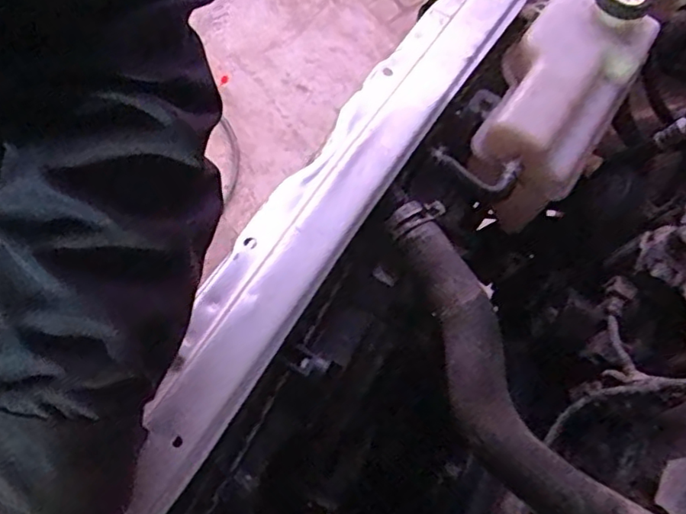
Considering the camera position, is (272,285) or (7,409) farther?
(272,285)

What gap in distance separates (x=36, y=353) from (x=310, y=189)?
0.249 metres

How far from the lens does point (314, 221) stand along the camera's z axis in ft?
1.436

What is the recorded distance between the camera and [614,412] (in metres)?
0.516

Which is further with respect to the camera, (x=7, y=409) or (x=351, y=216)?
(x=351, y=216)

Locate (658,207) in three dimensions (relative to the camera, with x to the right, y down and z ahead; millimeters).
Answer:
(333, -53, 668)

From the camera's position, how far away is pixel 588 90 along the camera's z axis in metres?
0.565

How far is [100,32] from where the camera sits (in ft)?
0.819

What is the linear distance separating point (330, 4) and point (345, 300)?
178.9 cm

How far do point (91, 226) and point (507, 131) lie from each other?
38.7 cm

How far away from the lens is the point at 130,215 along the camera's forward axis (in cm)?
27.3

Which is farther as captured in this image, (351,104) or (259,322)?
(351,104)

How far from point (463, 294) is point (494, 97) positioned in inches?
9.66

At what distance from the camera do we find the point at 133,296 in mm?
274

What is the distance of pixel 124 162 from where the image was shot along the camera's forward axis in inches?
10.73

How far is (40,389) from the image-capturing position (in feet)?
0.830

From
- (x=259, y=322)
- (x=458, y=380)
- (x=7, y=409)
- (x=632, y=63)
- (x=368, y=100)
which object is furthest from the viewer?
(x=632, y=63)

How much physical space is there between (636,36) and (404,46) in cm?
21.7

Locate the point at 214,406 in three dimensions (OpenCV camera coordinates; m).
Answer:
(-0.082, 0.095, 0.375)

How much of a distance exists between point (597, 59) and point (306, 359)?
1.305ft

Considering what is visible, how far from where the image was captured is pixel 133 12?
10.02 inches

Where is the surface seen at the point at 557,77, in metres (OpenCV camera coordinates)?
(0.196, -0.167, 0.573)

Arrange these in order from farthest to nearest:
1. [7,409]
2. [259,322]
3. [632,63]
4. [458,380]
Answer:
[632,63] > [458,380] > [259,322] > [7,409]
